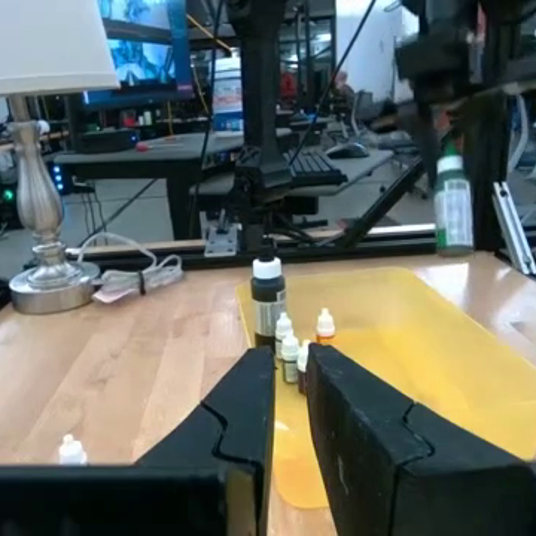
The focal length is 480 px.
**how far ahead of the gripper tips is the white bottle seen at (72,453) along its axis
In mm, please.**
174 mm.

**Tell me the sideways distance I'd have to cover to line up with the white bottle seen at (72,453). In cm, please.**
12.7 cm to the left.

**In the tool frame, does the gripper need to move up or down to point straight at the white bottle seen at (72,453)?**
Down.

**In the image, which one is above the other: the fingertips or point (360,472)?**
The fingertips.

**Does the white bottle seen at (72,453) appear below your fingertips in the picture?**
Yes.

